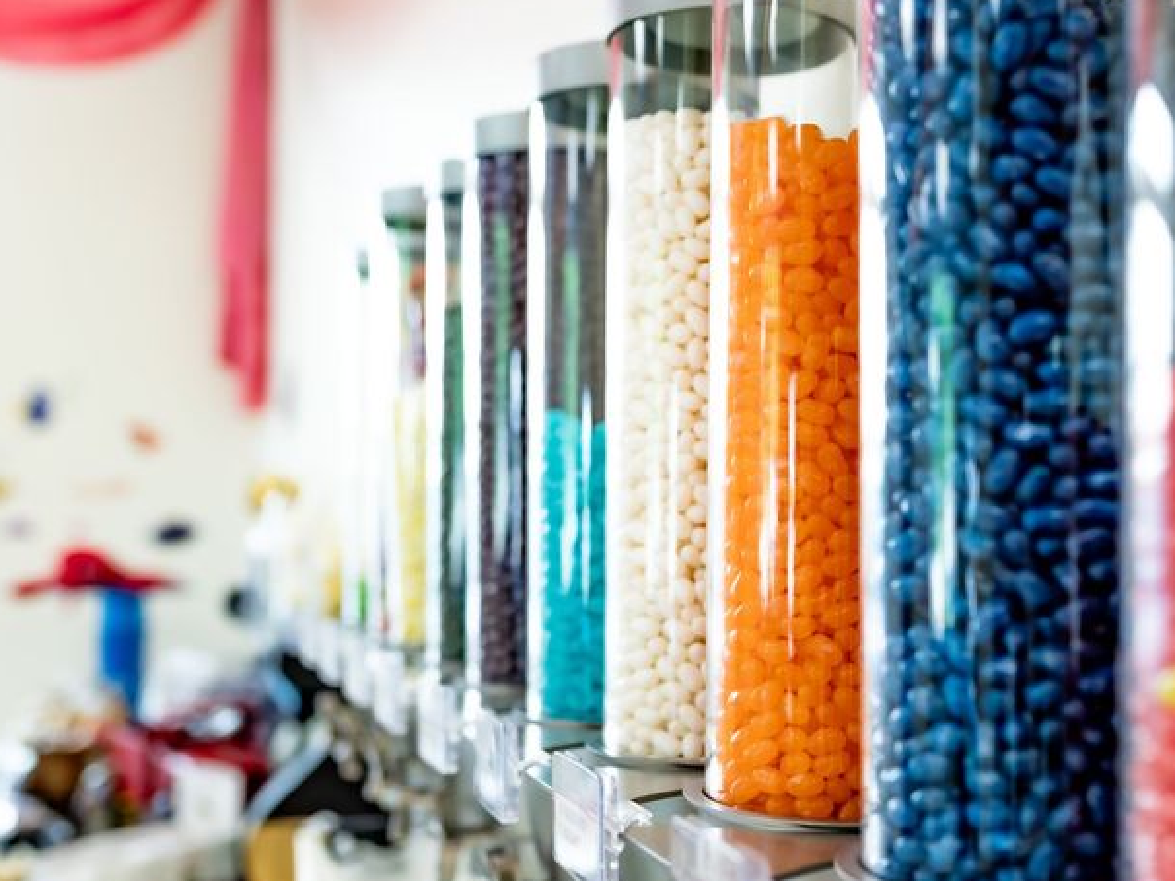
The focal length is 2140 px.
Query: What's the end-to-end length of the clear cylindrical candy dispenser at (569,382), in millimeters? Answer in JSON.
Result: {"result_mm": 419}
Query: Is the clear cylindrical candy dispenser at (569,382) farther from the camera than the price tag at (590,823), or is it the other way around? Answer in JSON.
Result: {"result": "clear cylindrical candy dispenser"}
